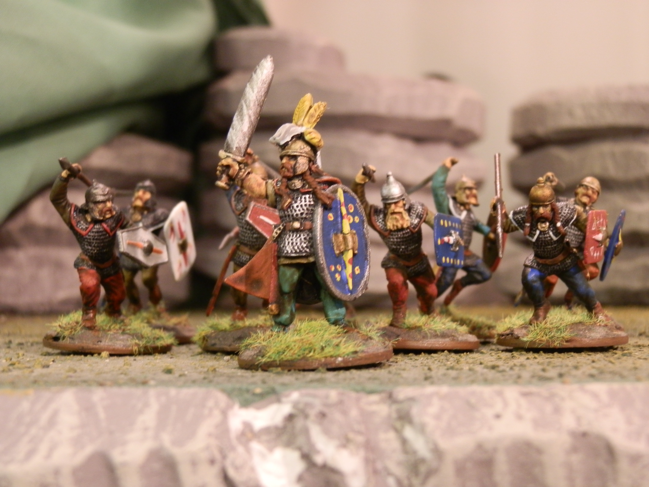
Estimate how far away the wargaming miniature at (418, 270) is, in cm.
21.8
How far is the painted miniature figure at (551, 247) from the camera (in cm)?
21.5
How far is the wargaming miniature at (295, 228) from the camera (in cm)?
18.7
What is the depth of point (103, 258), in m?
0.206
